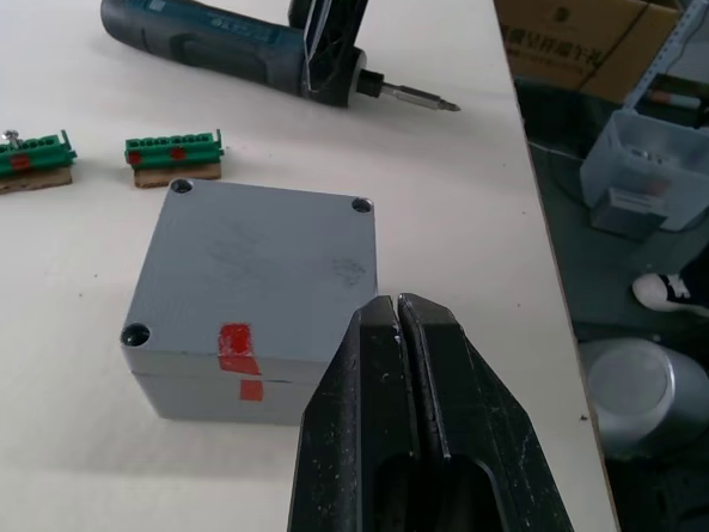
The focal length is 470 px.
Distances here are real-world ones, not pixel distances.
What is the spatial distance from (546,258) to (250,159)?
0.17 m

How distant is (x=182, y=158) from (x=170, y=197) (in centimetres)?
8.9

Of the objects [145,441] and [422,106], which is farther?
[422,106]

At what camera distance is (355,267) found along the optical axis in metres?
0.16

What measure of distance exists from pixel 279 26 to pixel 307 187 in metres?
0.11

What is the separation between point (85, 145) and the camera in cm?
25.9

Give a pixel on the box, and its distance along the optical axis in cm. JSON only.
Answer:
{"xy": [249, 299], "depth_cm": 14.8}

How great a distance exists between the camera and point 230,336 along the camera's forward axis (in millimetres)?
139

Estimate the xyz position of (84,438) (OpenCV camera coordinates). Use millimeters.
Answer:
(-99, 63, 169)

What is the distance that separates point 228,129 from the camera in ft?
0.93

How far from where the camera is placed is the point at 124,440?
6.72 inches

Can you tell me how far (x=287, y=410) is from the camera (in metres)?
0.17

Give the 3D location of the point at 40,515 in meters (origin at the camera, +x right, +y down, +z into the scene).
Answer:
(-0.104, 0.083, 0.153)

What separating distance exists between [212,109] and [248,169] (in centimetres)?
5.8

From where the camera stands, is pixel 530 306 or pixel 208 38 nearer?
pixel 530 306

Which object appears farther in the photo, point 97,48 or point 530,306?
point 97,48

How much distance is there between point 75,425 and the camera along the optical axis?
0.17m

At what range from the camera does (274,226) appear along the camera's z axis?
16.8 cm
